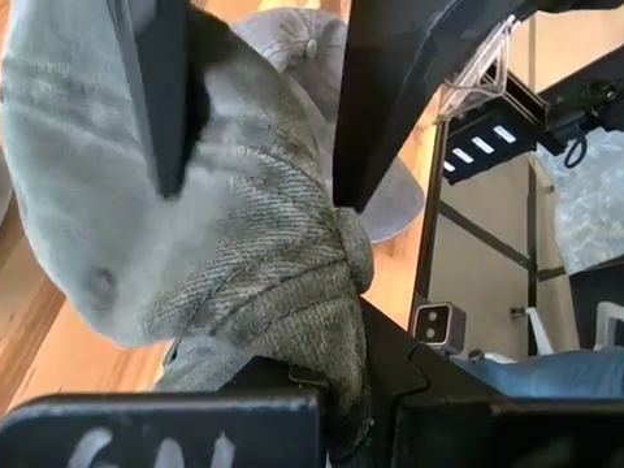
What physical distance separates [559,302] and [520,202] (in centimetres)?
56.3

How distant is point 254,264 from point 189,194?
0.026 metres

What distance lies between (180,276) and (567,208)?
2.724 m

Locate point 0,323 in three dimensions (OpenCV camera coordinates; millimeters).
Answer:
(-205, 59, 269)

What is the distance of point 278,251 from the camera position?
0.083 m

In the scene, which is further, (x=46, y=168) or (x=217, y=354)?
(x=46, y=168)

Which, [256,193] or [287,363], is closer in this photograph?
[287,363]

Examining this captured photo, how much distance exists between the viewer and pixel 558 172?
2.532m

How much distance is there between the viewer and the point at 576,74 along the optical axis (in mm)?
2298

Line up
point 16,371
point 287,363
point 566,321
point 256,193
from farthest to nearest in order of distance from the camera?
point 566,321 > point 16,371 > point 256,193 > point 287,363

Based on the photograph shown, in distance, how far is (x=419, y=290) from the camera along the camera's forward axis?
488 mm

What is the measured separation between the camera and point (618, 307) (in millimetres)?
1462

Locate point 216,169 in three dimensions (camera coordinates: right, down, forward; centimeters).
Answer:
(-2.1, -1.4, 9.2)

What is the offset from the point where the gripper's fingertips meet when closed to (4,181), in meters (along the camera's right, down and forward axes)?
(-0.213, -0.055, 0.165)

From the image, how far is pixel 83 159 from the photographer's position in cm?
10.2

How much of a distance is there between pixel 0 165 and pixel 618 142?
9.042ft

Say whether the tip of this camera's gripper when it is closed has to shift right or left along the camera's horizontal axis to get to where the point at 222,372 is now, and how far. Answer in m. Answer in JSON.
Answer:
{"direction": "left", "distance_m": 0.024}

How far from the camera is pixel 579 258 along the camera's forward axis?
7.231 ft

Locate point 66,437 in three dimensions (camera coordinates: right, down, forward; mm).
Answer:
(-21, 17, 34)

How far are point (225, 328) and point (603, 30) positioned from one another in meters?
3.788

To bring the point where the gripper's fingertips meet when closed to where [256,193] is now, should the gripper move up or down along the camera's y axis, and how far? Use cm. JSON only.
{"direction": "up", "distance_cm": 2.9}

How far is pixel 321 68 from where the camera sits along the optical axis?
0.401 meters

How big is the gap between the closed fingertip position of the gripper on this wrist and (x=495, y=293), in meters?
2.037

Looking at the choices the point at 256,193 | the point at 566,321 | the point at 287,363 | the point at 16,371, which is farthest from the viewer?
the point at 566,321

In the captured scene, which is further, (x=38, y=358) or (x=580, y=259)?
(x=580, y=259)

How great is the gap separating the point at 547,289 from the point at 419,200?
207.6 cm

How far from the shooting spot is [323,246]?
0.084 m
